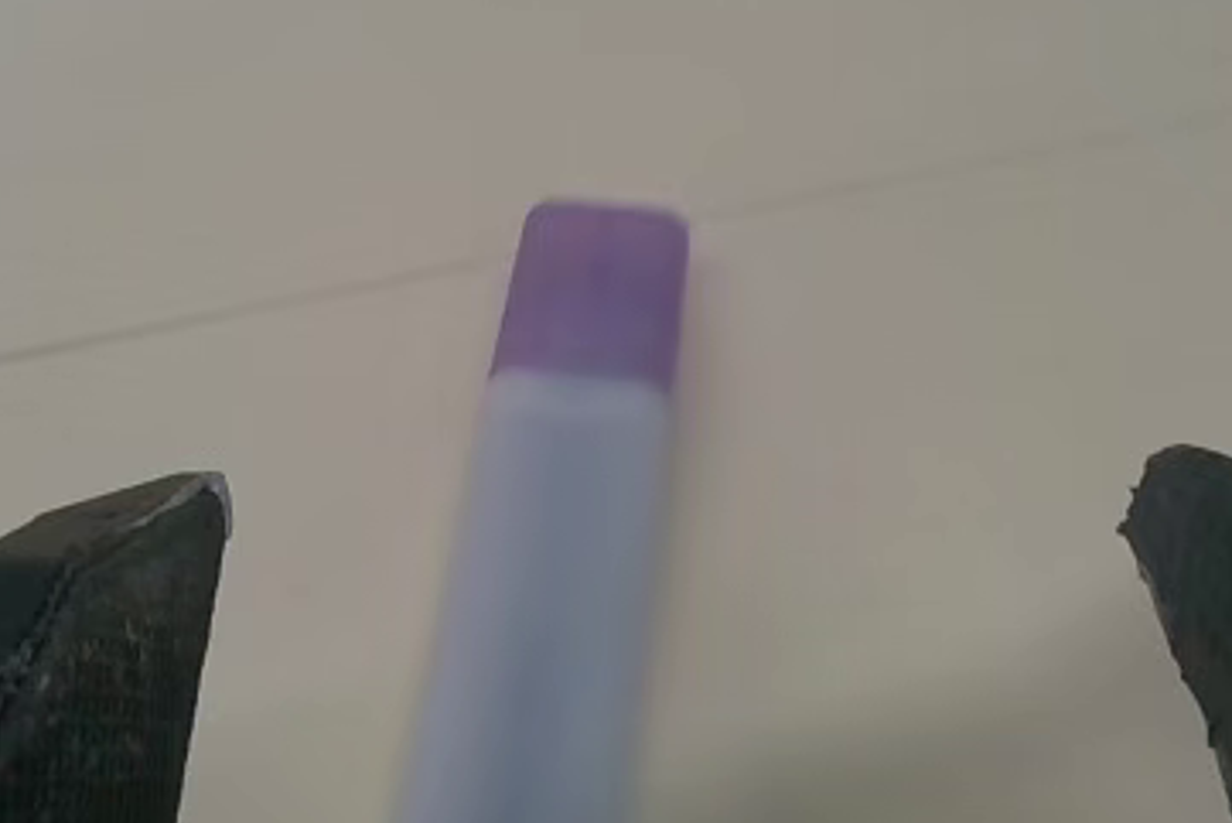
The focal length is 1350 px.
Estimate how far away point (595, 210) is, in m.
0.22
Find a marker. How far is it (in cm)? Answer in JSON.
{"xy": [547, 599], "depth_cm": 18.5}
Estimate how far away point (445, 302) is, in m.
0.23
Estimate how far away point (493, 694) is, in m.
0.18
